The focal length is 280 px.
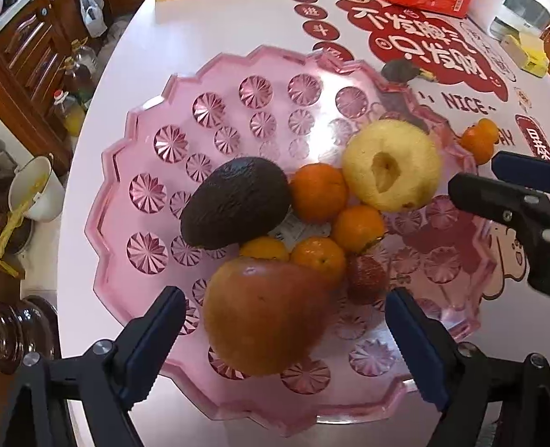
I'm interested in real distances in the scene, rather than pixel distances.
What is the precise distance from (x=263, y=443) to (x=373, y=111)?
11.24 inches

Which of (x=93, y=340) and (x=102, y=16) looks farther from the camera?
(x=102, y=16)

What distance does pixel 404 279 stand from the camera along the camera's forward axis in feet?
0.624

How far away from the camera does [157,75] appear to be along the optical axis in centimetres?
28.3

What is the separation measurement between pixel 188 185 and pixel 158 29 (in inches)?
12.24

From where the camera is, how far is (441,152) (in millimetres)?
195

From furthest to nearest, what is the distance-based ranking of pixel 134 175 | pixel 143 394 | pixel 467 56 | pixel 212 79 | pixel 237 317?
1. pixel 467 56
2. pixel 212 79
3. pixel 134 175
4. pixel 237 317
5. pixel 143 394

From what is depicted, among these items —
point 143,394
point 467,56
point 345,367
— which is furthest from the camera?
point 467,56

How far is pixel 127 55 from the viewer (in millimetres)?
299

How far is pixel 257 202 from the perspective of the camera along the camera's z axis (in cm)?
17.9

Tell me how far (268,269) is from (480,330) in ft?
0.740

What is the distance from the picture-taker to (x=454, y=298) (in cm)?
15.5

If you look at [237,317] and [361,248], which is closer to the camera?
[237,317]

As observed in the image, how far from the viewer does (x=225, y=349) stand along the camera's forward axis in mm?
123

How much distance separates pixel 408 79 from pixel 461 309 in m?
0.277

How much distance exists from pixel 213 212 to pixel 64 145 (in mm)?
1288

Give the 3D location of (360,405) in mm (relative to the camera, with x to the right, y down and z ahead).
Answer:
(45, 98, 122)

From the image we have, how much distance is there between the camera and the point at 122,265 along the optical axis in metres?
0.149

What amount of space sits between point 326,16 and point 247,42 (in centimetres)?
16.1

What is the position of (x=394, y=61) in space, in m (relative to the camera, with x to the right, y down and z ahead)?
(0.151, -0.205, 0.289)

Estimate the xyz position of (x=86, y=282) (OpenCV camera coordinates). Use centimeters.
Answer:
(-16.0, 5.1, 19.5)

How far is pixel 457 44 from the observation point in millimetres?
391
